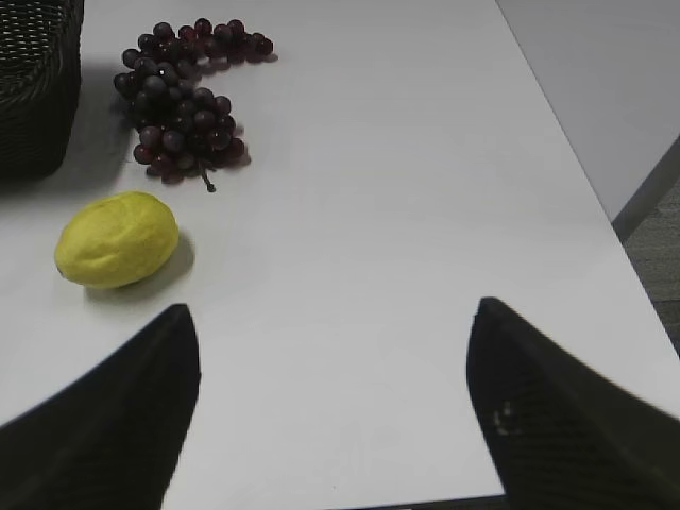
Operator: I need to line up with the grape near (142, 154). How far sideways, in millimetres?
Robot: Left 152 millimetres.
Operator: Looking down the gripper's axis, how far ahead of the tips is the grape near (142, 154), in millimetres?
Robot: 321 millimetres.
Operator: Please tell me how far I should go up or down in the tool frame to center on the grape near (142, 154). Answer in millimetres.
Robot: Down 43 millimetres.
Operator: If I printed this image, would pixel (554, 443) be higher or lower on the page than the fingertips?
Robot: Lower.
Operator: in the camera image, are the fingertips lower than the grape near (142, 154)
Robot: Yes.
